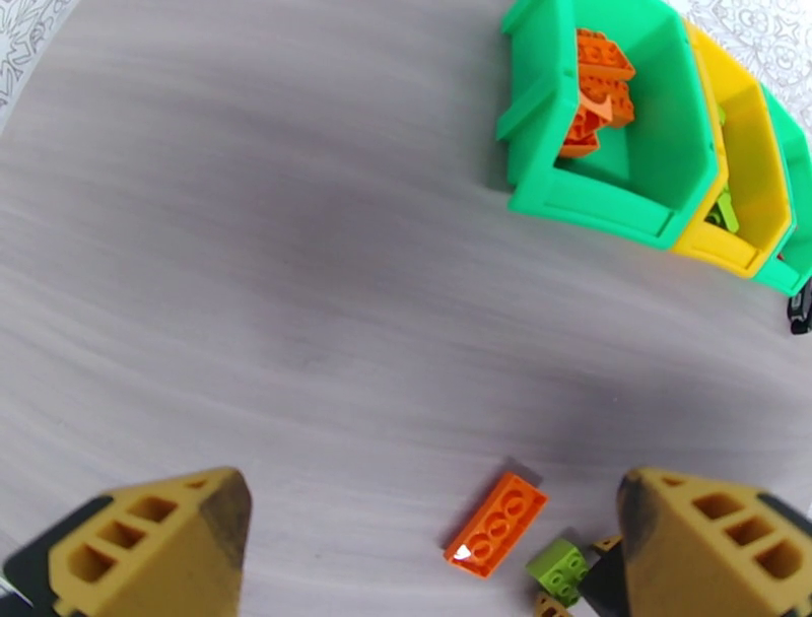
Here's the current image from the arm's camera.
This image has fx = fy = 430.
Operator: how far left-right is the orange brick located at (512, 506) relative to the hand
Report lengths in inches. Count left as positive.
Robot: -1.9
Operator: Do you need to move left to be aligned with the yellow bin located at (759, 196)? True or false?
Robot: False.
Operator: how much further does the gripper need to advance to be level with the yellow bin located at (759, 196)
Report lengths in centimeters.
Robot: 21.0
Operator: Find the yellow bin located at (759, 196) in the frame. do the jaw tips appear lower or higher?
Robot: Lower.
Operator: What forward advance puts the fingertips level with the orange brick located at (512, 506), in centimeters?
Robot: 8.1
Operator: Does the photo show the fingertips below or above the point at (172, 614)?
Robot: Above.
